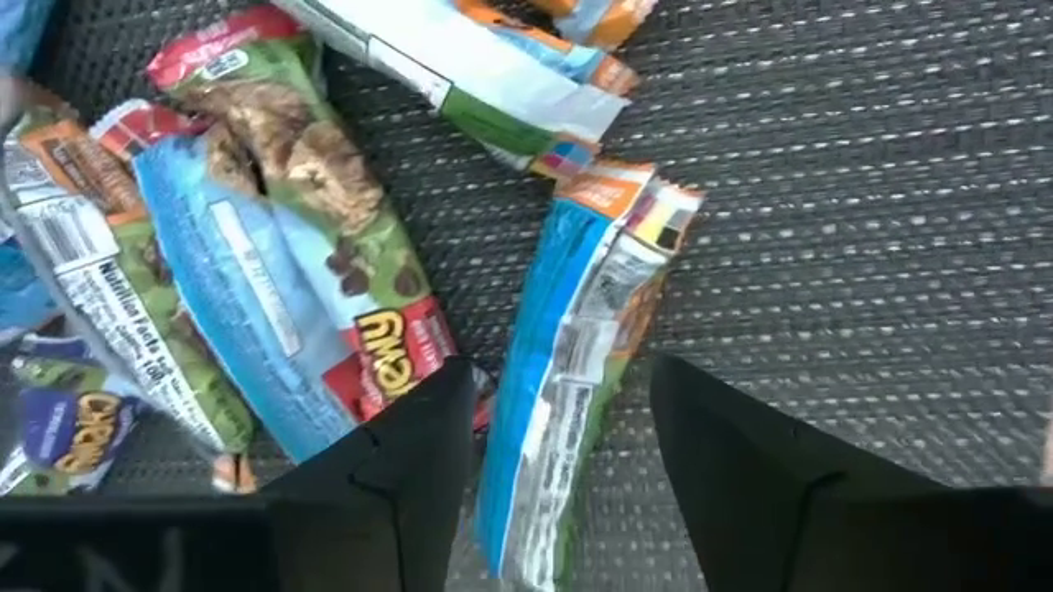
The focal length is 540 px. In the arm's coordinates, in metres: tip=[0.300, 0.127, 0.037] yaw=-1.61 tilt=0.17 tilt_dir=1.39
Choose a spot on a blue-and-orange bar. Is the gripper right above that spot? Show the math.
Blue-and-orange bar: at (586, 296)
Going straight down, the gripper lands at: (578, 360)
Error right in the picture ~ 0.001 m
Error up in the picture ~ 0.015 m
Picture right, in the arm's axes = (cos(yaw), sin(yaw)) = (cos(-1.61), sin(-1.61)) = (-0.039, -0.999)
Picture up, in the arm's axes = (-sin(yaw), cos(yaw)) = (0.999, -0.039)
Move = error right * picture right + error up * picture up = 0.001 * (-0.039, -0.999) + 0.015 * (0.999, -0.039) = (0.015, -0.002) m
Target = tip + move = (0.300, 0.127) + (0.015, -0.002) = (0.315, 0.125) m
Distance to move = sqrt(0.015**2 + (-0.002)**2) = 0.015 m
Lined up (within 0.02 m)? 0.015 < 0.02, so yes
